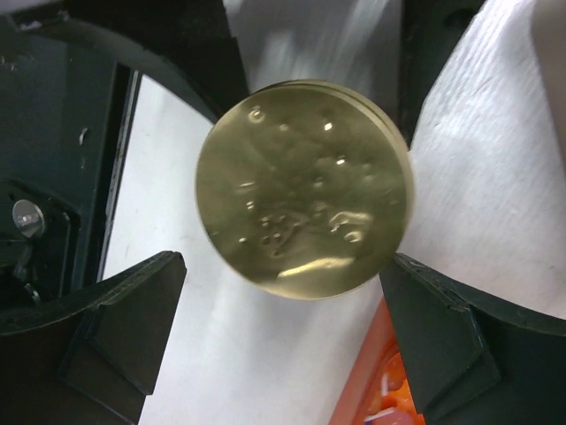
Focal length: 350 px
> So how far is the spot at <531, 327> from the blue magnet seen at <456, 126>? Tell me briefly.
I can't answer that: there isn't a blue magnet in the photo.
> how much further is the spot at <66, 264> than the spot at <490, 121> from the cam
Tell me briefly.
Estimated 3.8 inches.
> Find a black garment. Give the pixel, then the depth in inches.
I can't see the black garment here.
